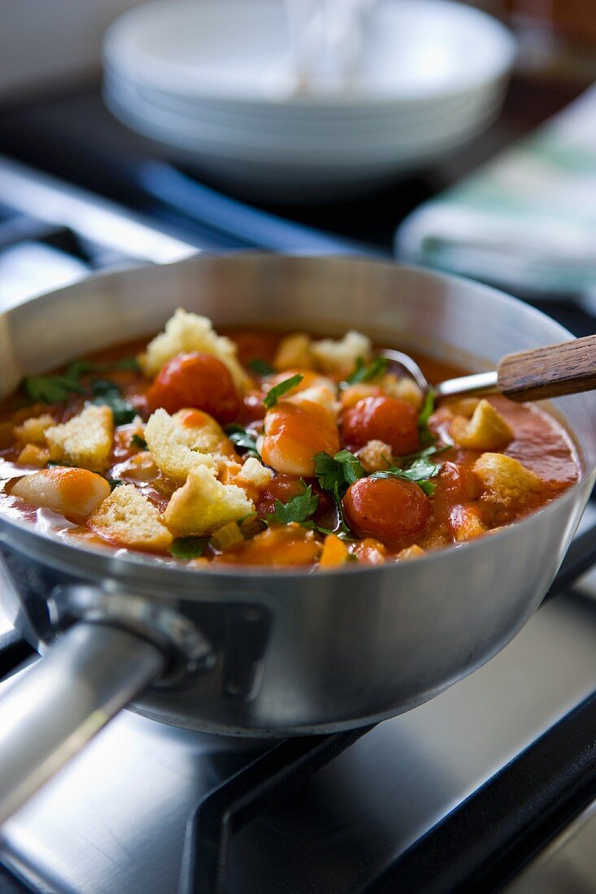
Teleop here, how wide is the toasted bread chunk located at (x=192, y=340) so I can set the jaws in centimeters? Return JSON.
Answer: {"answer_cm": 2.8}
